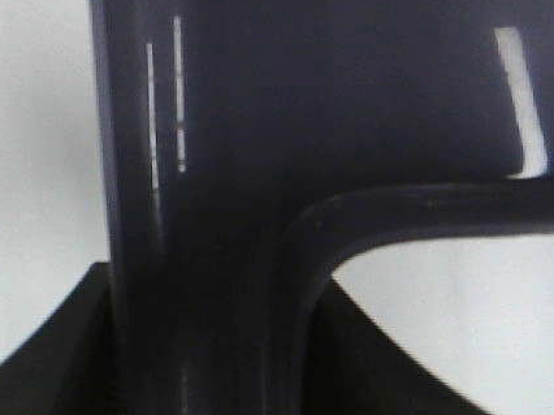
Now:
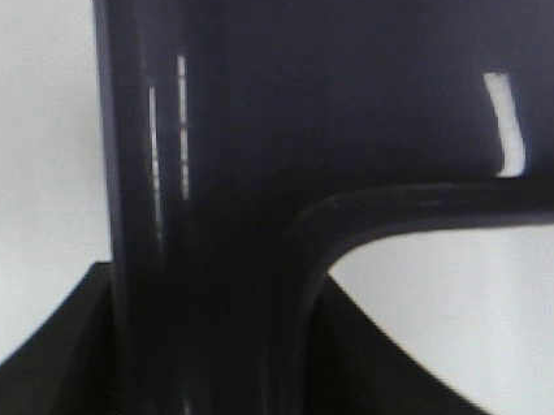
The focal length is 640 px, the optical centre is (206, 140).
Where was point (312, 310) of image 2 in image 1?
on the gripper
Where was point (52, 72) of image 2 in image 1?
[32, 62]
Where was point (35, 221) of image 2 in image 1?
[17, 221]
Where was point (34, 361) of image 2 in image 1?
on the gripper
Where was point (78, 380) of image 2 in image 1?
on the gripper
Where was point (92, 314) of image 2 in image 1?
on the gripper
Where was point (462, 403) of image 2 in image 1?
on the gripper
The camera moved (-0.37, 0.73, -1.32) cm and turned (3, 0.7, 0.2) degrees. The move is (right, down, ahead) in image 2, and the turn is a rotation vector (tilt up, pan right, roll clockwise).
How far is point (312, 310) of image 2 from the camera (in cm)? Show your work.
In image 1: it moves with the camera, so can't triangulate
Depth ≈ 9.9 cm
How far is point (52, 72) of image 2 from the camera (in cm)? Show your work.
In image 1: (32, 62)
Lens distortion: small
Corrected for the turn = (32, 62) rotated by (-3, -0.7, -0.2) degrees = (24, 96)
Disparity in x = 24 − 52 = -28 px
Pixels from centre = 24 − 206 = -182 px
Depth = (focal length × move right − pixels from centre × move ahead) ÷ disparity = (640 × (-0.37) − (-182) × (-1.32)) ÷ (-28) = (-236.8 − 240.24) ÷ (-28) = -477.04 ÷ (-28) = 17.0 cm
